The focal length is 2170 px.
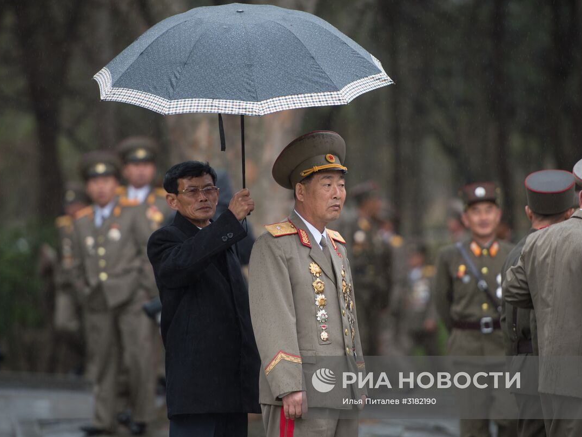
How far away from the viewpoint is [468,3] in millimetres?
43493

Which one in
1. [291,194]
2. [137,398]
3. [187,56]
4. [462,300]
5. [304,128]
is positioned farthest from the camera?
[304,128]

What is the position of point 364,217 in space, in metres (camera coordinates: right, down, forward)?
(0.93, -0.01, 27.18)

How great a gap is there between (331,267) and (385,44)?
118 ft

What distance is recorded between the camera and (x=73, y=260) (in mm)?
22151

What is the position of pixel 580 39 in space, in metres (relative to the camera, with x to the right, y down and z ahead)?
(5.19, -3.21, 38.92)

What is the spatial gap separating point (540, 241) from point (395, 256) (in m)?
16.6

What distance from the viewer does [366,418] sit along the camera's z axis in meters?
20.3

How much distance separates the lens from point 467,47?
44522 millimetres

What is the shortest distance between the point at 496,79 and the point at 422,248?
22.1ft

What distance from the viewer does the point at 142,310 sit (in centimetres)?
1897

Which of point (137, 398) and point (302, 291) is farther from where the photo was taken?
point (137, 398)

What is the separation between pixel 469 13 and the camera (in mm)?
43430

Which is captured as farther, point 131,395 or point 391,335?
point 391,335

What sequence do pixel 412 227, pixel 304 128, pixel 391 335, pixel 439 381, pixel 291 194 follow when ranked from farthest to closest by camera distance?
pixel 412 227 > pixel 304 128 > pixel 391 335 > pixel 291 194 > pixel 439 381

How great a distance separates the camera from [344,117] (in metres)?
51.9

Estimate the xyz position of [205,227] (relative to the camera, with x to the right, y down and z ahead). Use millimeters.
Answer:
(-431, 44, 10901)

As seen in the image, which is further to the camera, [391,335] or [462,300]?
[391,335]

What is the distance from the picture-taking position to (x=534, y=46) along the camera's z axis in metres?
44.4

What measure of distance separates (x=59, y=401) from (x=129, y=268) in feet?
16.8

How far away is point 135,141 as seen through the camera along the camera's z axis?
20150 mm

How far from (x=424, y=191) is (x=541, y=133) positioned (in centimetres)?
2940

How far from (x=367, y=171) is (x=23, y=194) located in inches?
403
